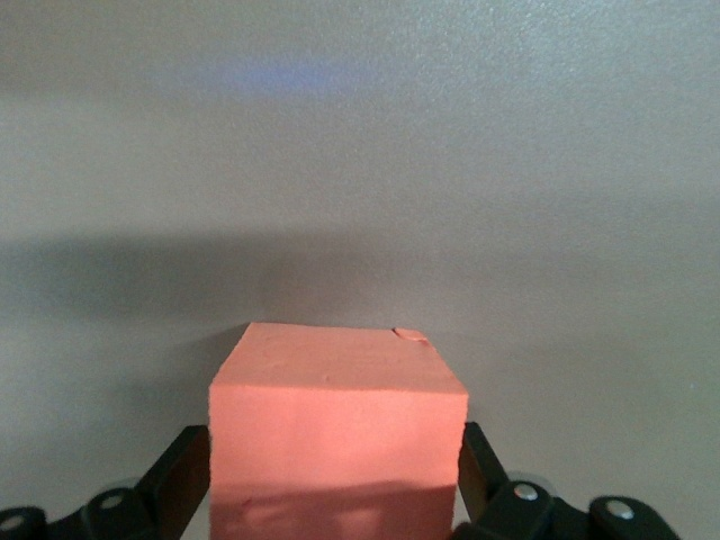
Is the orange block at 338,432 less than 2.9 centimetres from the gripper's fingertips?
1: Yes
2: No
2

